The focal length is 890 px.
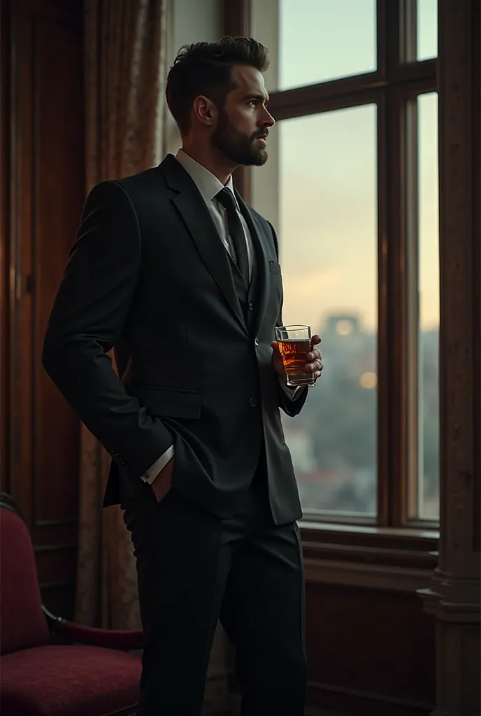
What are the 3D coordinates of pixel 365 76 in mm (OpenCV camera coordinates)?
(465, -1048, 3316)

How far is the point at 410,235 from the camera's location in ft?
10.7

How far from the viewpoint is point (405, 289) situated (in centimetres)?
324

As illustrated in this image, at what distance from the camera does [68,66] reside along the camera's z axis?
11.8 feet

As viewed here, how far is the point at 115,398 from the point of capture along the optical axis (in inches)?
69.5

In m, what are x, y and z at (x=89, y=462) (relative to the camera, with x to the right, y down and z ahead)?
(-0.59, 0.40, 3.45)

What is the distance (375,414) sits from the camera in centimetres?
334

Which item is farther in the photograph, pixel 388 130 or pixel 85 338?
pixel 388 130

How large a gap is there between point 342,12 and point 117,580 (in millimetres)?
2346

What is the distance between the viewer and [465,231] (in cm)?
263

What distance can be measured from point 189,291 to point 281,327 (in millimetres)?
220

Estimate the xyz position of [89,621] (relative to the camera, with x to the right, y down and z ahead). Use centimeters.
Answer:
(-58, 101, 342)

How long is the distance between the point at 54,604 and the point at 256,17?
8.18 feet

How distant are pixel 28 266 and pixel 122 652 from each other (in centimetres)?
152

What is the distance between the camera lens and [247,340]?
6.34 feet

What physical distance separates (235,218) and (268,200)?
5.31 feet

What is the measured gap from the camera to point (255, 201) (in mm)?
3586

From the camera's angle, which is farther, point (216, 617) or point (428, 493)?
point (428, 493)

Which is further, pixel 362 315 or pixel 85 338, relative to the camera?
pixel 362 315

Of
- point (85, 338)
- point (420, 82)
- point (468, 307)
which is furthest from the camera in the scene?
point (420, 82)

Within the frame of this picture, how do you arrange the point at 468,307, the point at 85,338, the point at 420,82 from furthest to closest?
the point at 420,82 > the point at 468,307 > the point at 85,338

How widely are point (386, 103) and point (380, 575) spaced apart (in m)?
1.70

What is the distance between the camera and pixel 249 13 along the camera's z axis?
142 inches
